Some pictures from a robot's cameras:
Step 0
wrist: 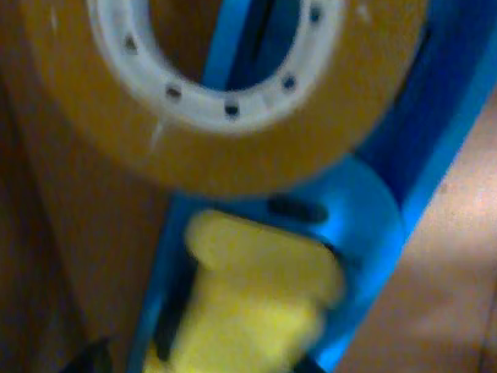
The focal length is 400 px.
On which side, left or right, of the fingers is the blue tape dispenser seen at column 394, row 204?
right
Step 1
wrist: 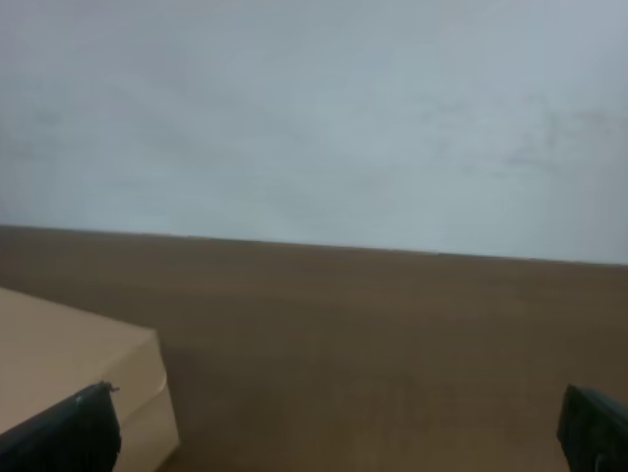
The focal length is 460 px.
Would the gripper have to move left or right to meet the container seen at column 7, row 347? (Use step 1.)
left
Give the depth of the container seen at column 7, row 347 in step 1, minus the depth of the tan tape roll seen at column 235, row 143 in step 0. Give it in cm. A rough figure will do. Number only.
22
